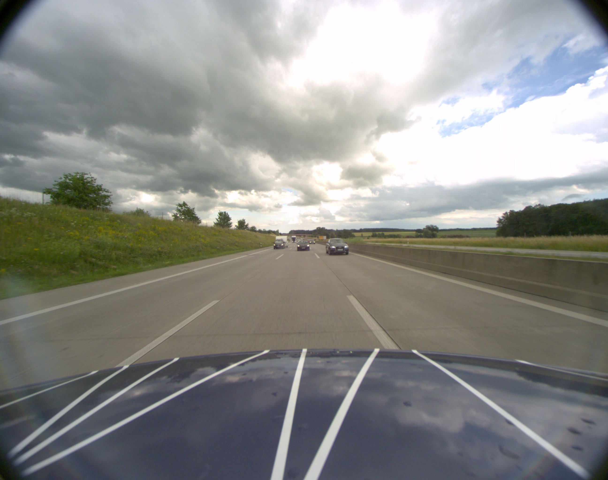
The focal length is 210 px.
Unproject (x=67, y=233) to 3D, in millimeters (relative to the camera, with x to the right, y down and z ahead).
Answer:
(-17111, -656, 15394)

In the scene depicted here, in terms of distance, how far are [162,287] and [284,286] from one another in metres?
4.66

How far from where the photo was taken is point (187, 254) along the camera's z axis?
931 inches

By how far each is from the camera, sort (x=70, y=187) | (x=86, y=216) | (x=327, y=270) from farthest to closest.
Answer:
(x=70, y=187)
(x=86, y=216)
(x=327, y=270)

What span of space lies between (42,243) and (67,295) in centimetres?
962

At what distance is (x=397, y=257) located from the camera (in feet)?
42.5

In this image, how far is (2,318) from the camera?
5.07 m

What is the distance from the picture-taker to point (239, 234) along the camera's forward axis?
57942 mm

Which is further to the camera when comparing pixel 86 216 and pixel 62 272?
pixel 86 216

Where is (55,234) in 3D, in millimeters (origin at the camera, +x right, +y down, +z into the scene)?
(-16695, -544, 14283)

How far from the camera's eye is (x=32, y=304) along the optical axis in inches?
246

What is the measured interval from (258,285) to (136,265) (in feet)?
43.8

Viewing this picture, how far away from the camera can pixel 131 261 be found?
1599cm

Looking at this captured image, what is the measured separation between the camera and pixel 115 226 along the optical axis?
69.0ft

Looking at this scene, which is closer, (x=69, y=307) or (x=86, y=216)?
(x=69, y=307)

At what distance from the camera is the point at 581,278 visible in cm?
439

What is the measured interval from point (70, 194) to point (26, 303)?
2550cm

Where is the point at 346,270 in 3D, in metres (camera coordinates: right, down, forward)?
(2.13, 1.42, 10.98)

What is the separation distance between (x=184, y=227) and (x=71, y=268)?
2425cm

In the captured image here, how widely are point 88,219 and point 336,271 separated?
74.9 feet

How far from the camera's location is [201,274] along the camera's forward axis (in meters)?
11.2

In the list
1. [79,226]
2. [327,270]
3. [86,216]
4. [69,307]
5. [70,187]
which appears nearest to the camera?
[69,307]

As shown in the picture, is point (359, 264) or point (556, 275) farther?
point (359, 264)
